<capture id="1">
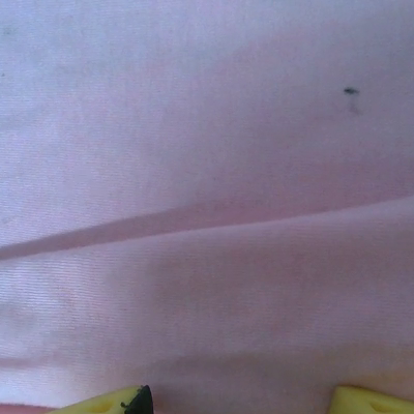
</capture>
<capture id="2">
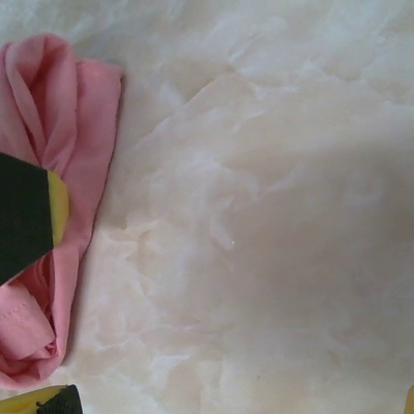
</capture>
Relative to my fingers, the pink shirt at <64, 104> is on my left.
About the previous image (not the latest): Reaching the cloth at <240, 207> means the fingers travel 0mm left, 40mm up and 24mm forward.
